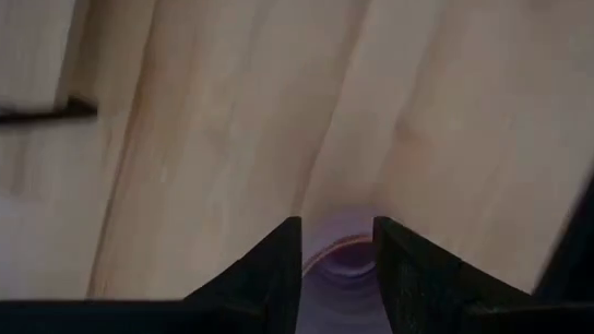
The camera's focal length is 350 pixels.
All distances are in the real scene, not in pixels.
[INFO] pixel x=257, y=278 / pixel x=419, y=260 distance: 3.4 centimetres
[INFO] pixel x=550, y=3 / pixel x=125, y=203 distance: 33.4 centimetres
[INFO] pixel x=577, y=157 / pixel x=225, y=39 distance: 27.1 centimetres
